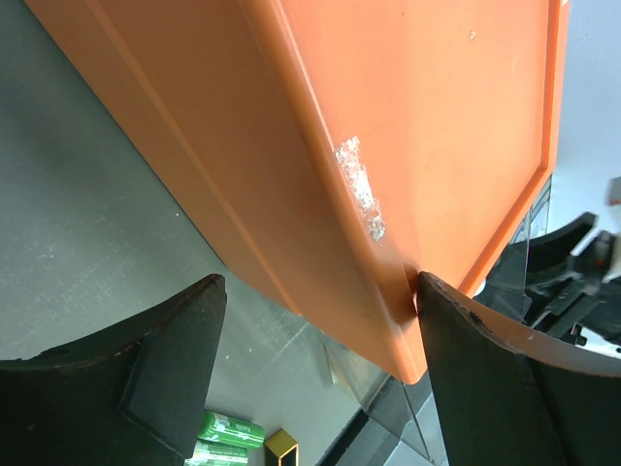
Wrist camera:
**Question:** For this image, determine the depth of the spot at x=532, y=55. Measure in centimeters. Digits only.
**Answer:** 16.2

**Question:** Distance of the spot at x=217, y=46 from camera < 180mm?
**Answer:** yes

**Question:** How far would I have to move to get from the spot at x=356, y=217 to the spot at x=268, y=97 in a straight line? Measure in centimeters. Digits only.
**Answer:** 3.7

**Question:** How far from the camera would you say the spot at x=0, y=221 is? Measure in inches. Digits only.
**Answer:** 6.4

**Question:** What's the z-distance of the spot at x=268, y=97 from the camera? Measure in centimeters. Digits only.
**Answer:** 7.9

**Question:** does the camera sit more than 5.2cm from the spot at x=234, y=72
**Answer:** yes

